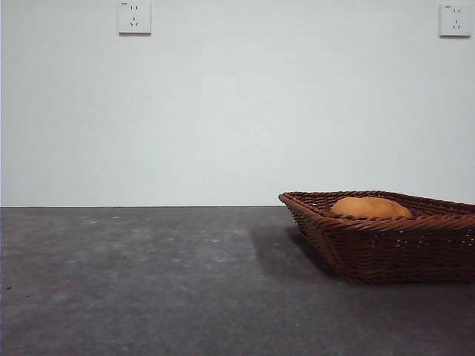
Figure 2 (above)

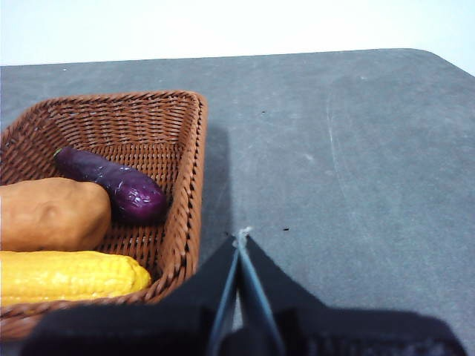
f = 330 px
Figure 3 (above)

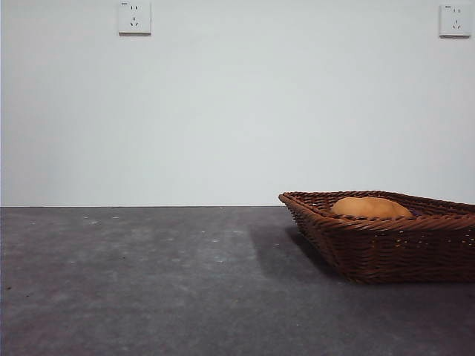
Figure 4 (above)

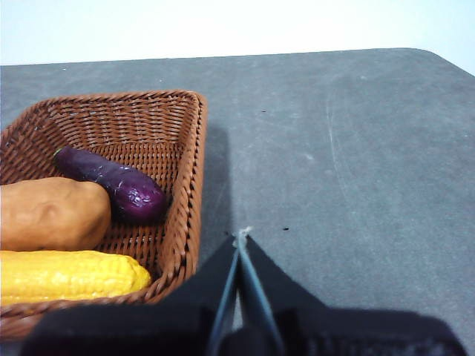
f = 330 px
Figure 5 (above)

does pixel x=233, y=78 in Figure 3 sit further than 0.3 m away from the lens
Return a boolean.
True
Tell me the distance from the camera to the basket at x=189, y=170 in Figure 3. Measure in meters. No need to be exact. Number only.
0.26
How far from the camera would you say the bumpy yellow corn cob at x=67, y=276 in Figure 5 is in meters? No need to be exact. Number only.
0.20
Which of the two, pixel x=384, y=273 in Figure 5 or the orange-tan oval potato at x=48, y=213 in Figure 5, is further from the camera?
pixel x=384, y=273 in Figure 5
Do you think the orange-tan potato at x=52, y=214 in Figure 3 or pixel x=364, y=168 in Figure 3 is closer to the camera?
orange-tan potato at x=52, y=214 in Figure 3
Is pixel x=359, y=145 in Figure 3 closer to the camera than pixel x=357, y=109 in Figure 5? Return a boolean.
True
